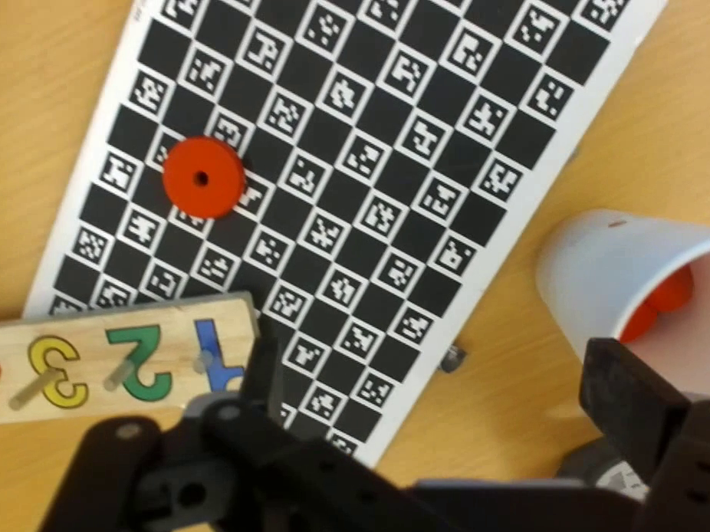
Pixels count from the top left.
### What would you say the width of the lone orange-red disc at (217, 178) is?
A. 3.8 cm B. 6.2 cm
A.

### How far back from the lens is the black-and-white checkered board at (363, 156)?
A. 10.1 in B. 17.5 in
A.

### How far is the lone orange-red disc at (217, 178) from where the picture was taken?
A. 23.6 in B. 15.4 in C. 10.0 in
C.

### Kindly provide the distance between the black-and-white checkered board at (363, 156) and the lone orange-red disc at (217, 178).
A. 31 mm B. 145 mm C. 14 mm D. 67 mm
D.

